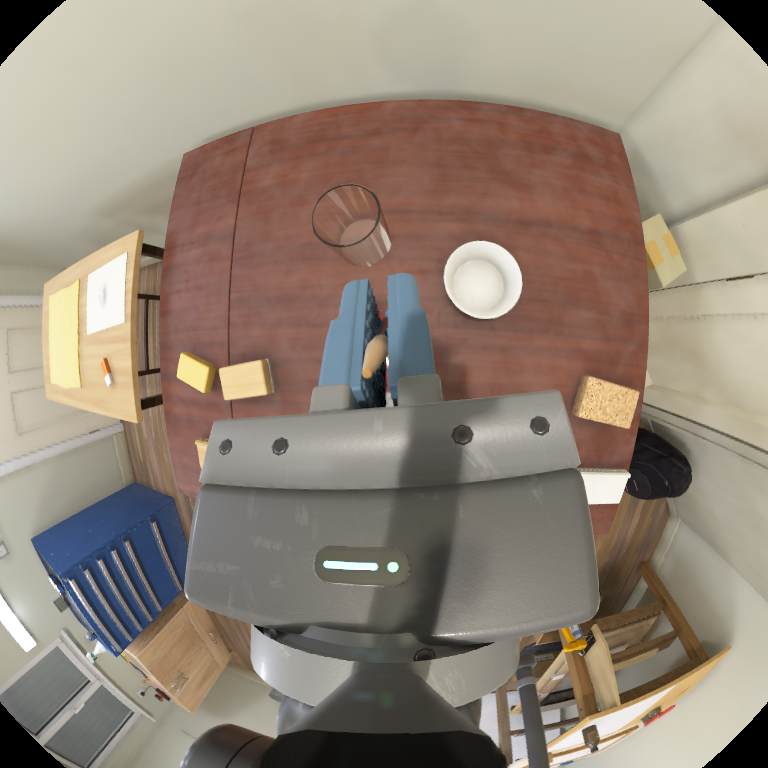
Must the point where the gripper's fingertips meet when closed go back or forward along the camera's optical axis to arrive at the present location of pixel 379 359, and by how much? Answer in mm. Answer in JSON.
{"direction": "back", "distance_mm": 44}

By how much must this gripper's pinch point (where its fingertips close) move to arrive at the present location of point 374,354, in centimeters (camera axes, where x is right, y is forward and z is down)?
(-0.4, -4.4, 2.4)

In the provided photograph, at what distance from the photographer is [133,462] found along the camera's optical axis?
5.051ft

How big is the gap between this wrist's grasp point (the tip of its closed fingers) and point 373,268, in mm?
321

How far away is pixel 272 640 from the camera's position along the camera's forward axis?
1.58 inches

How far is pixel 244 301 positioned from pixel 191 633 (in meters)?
2.489

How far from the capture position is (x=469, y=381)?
42.1 cm

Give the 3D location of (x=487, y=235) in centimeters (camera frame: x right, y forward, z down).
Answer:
(15.1, 38.5, -21.7)

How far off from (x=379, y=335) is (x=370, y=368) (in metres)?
0.027

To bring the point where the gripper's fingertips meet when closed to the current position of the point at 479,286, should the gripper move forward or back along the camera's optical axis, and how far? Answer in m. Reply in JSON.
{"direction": "forward", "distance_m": 0.268}

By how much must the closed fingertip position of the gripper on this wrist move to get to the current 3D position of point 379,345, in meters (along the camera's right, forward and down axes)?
(-0.003, -0.038, 0.020)

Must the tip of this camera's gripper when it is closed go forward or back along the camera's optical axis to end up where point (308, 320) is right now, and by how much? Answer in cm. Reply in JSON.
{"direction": "forward", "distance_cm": 31.5}

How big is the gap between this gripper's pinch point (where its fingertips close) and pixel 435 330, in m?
0.302

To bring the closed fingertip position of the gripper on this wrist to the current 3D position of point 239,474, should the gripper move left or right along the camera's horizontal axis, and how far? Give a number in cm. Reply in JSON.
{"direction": "left", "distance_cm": 3.8}

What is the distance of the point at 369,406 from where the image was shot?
0.304ft

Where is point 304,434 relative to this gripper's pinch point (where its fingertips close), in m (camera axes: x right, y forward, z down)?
(-0.021, -0.057, 0.044)

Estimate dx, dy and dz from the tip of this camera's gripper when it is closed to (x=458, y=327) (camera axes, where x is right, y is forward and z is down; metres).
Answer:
(0.104, 0.285, -0.048)

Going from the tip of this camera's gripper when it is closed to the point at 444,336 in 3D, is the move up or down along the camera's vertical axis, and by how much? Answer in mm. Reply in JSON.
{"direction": "up", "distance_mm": 36}

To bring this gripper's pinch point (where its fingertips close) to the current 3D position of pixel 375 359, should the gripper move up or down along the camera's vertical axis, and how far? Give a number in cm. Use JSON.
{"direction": "down", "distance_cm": 2.5}
